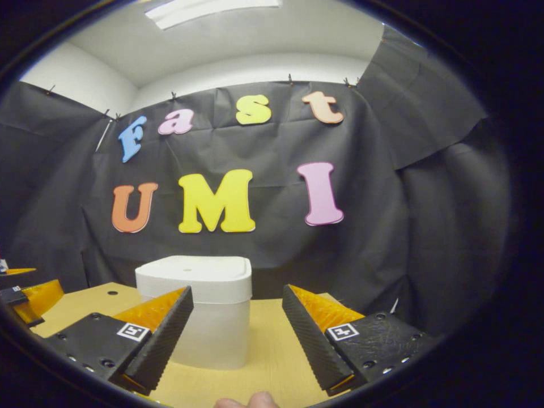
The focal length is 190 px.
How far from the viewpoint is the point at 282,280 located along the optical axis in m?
0.692

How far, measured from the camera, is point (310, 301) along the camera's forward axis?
120 mm

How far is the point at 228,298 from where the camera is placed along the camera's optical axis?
225mm

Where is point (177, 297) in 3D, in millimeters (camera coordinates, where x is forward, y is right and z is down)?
(114, -73, 86)

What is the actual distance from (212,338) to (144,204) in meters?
0.808

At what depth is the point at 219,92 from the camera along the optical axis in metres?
0.905

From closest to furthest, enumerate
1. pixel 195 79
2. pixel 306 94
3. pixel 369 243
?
pixel 369 243 < pixel 306 94 < pixel 195 79

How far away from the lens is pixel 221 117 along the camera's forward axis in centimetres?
85.6

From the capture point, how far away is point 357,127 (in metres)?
0.741

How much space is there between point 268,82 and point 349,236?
3.492 ft

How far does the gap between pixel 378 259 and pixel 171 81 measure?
2.577 meters

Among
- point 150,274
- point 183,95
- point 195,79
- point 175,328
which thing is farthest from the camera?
point 195,79

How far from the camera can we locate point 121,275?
651 mm

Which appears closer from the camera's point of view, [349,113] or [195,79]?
[349,113]

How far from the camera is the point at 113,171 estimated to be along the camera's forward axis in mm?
784

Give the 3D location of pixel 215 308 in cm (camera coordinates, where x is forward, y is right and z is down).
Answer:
(21.8, -7.7, 17.7)

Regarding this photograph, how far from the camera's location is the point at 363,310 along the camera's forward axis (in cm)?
63.9

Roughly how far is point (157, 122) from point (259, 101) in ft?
2.121

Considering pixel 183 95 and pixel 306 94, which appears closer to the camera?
pixel 306 94

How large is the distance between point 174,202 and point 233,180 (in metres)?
0.306

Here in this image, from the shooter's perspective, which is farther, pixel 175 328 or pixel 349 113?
pixel 349 113

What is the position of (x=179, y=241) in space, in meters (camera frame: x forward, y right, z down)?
(0.718, -0.409, 0.192)

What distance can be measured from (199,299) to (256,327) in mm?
389
